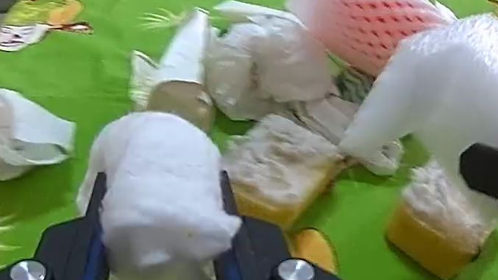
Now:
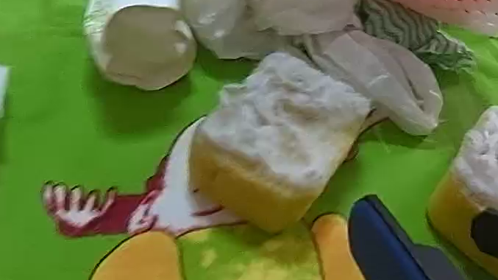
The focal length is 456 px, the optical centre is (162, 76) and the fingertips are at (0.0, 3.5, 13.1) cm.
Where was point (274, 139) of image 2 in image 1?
[266, 173]
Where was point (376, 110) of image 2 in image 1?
[350, 157]
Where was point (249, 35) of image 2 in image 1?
[254, 102]
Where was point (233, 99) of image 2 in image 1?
[238, 147]
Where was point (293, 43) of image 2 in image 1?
[287, 107]
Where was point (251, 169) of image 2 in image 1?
[248, 192]
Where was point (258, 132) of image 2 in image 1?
[254, 168]
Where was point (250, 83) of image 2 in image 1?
[250, 135]
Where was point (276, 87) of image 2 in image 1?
[269, 138]
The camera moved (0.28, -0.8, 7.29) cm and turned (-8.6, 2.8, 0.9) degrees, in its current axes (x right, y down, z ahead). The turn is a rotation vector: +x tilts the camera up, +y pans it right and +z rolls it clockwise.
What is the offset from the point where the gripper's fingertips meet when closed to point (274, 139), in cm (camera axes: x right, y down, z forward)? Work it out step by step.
In image 1: (266, 173)
Lens distortion: small
Corrected for the turn = (266, 173) rotated by (8.6, -2.8, -0.9) degrees = (242, 101)
Disparity in y = 101 - 139 = -38 px
Pixels from centre = 101 - 76 = 25 px
Depth = (focal length * move down - pixels from centre * move ahead) / disparity = (456 * (-0.8) - 25 * 7.29) / (-38) = (-364.8 - 182.25) / (-38) = -547.05 / (-38) = 14.4 cm
Right of the camera = (x - centre x) * depth / focal length = (274 - 162) * 14.4 / 456 = 3.5 cm
Down from the camera = (y - centre y) * depth / focal length = (139 - 76) * 14.4 / 456 = 2.0 cm
Offset = (right, down, depth) - fingertips = (3.5, 2.0, 14.4) - (0.0, 3.5, 13.1) = (3.5, -1.5, 1.3) cm
Between the fingers? no
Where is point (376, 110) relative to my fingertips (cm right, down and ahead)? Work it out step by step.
In image 1: (350, 157)
Lens distortion: large, but it mostly cancels out here
Corrected for the turn = (350, 157) rotated by (8.6, -2.8, -0.9) degrees = (323, 84)
Disparity in x = 323 - 376 = -53 px
Pixels from centre = 323 - 162 = 161 px
Depth = (focal length * move right - pixels from centre * move ahead) / disparity = (456 * 0.28 - 161 * 7.29) / (-53) = (127.68 - 1173.69) / (-53) = -1046.01 / (-53) = 19.7 cm
Right of the camera: about 10.1 cm
Down from the camera: about 1.6 cm
Offset = (right, down, depth) - fingertips = (10.1, 1.6, 19.7) - (0.0, 3.5, 13.1) = (10.1, -1.9, 6.6) cm
Between the fingers? no
